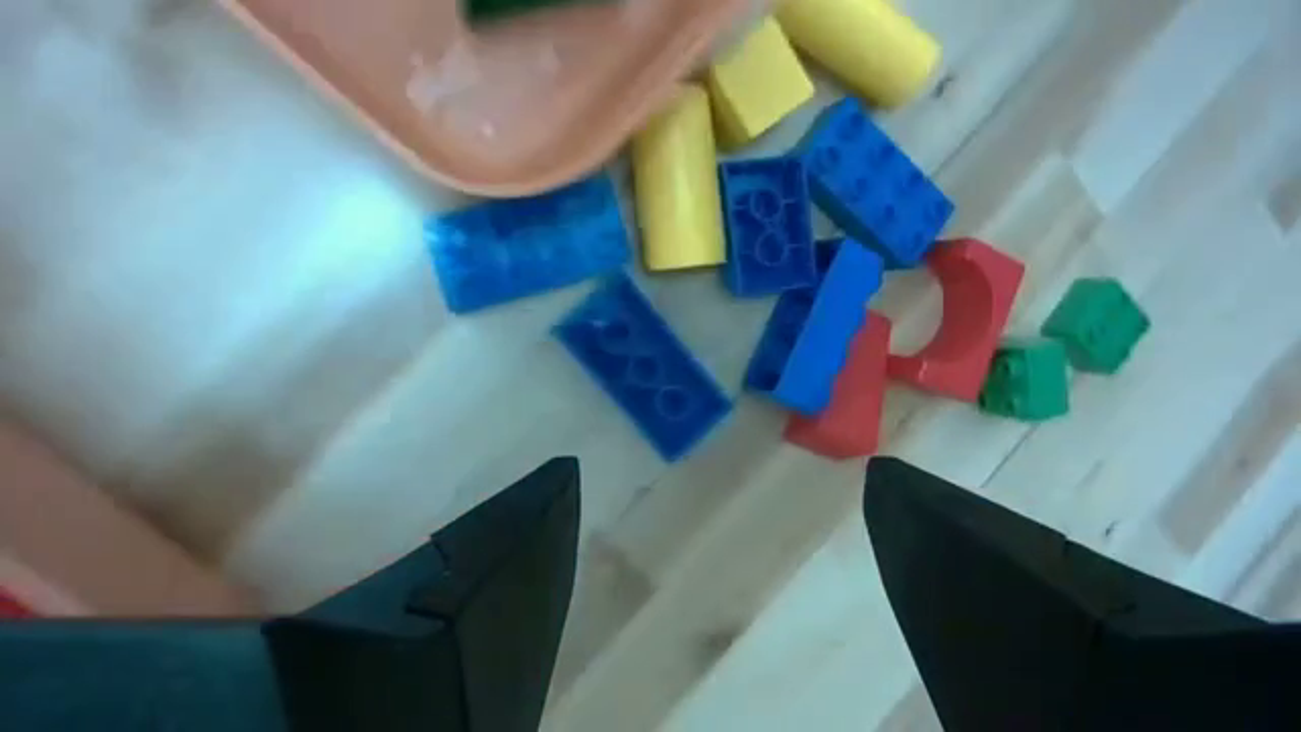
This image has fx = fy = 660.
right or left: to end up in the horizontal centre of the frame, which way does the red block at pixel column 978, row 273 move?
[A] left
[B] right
[A]

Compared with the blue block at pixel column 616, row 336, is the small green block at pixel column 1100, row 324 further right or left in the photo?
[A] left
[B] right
[B]

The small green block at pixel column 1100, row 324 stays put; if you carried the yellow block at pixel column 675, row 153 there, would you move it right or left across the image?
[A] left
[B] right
[B]

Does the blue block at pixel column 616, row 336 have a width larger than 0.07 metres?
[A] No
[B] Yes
[A]

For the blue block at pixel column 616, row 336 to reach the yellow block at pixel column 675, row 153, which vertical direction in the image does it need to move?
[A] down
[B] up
[B]

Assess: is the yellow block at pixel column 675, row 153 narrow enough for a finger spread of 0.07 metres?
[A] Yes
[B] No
[A]

